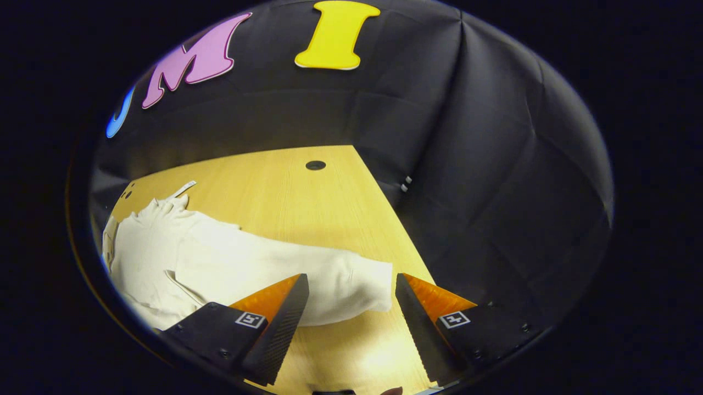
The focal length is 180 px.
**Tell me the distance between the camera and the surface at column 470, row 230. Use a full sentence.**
From where the picture was taken, the surface at column 470, row 230 is about 483 mm away.

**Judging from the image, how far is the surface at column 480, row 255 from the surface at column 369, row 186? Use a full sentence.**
In the real scene, the surface at column 480, row 255 and the surface at column 369, row 186 are separated by 455 mm, point to point.

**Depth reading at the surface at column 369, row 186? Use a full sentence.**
The depth of the surface at column 369, row 186 is 415 mm.

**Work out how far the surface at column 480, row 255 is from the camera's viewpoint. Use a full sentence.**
From the lens, the surface at column 480, row 255 is about 449 mm away.

